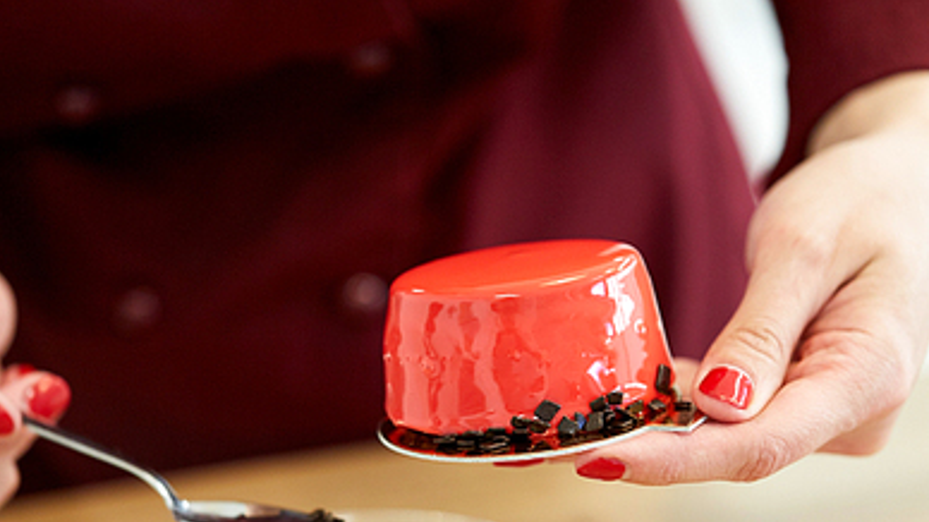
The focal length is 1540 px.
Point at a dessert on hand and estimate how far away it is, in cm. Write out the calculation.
Location: (527, 353)
Edge pixels: (386, 365), (666, 341)
Size in the image = √((666 − 386)² + (365 − 341)²) = 281 px
Real size ≈ 7.9 cm
Distance = focal length × real size / size in the image = 1540 × 7.9 / 281 = 43.3 cm
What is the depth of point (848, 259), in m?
0.46
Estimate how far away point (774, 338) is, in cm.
43.3
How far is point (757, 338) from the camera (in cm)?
43.2
